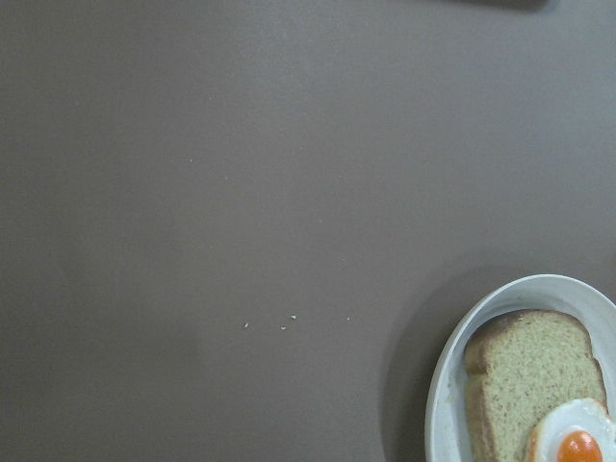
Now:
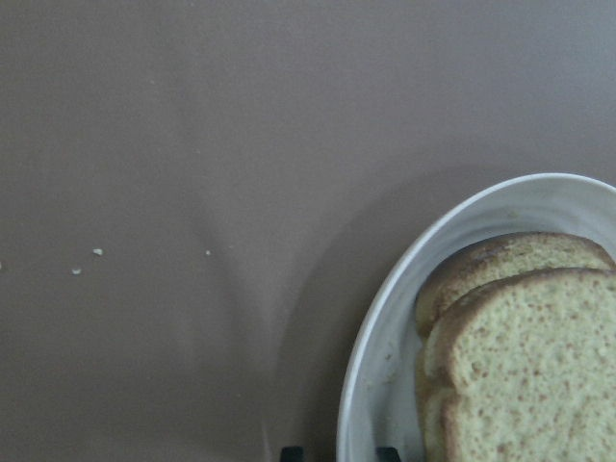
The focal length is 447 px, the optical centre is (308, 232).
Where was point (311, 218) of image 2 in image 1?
[400, 300]
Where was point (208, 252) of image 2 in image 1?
[345, 322]
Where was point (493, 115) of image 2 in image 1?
[505, 233]
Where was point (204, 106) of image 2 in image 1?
[342, 236]
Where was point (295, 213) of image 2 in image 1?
[391, 297]
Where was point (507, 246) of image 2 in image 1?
[519, 318]
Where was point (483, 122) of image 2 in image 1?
[499, 238]
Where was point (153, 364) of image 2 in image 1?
[318, 388]
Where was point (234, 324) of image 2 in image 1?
[360, 366]
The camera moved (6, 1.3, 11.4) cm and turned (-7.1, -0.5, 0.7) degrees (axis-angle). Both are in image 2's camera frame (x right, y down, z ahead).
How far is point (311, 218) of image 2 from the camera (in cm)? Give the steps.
In image 1: (400, 300)
Lens distortion: small
Without the rotation = (400, 300) rotated by (7.1, 0.5, -0.7) degrees = (404, 243)
Disparity in x = 404 - 311 = 93 px
Pixels from centre = 404 - 308 = 96 px
Depth = (focal length * move right - pixels from centre * move ahead) / disparity = (447 * 6 - 96 * 11.4) / 93 = (2682 - 1094.4) / 93 = 1587.6 / 93 = 17.1 cm
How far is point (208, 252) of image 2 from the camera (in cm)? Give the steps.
In image 1: (345, 322)
Lens distortion: small
Without the rotation = (345, 322) rotated by (7.1, 0.5, -0.7) degrees = (349, 265)
Disparity in x = 349 - 208 = 141 px
Pixels from centre = 349 - 308 = 41 px
Depth = (focal length * move right - pixels from centre * move ahead) / disparity = (447 * 6 - 41 * 11.4) / 141 = (2682 - 467.4) / 141 = 2214.6 / 141 = 15.7 cm
